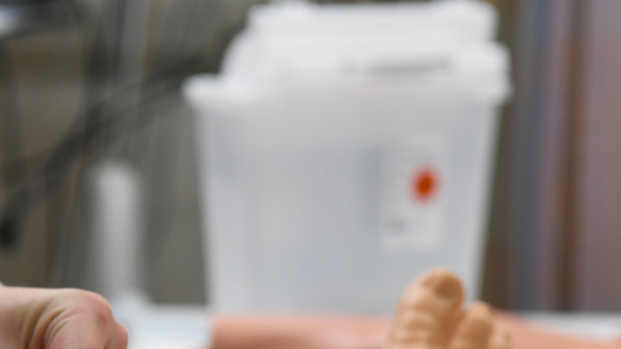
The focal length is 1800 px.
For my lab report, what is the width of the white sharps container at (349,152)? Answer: Approx. 0.25 meters
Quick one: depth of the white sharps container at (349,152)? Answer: Approx. 1.34 meters
